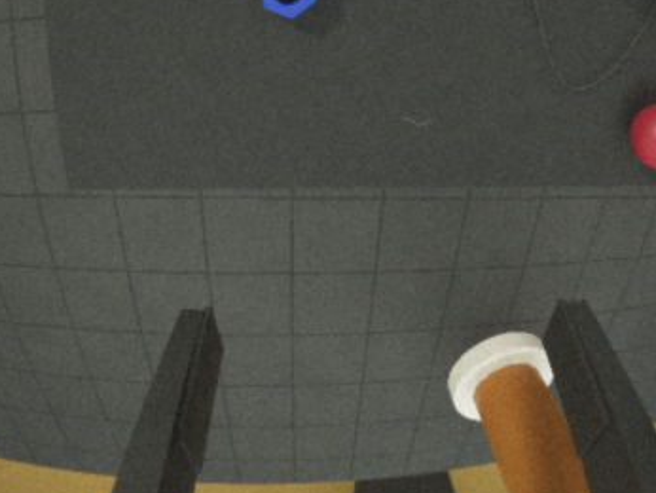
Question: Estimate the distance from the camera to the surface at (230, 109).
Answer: roughly 26.2 cm

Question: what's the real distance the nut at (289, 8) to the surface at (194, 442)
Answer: roughly 20.0 cm

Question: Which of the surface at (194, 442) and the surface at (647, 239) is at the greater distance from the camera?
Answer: the surface at (647, 239)

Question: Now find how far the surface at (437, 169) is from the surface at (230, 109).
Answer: roughly 12.7 cm

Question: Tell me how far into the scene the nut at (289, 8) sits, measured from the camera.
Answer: roughly 22.3 cm

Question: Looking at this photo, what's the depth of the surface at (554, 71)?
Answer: roughly 26.0 cm

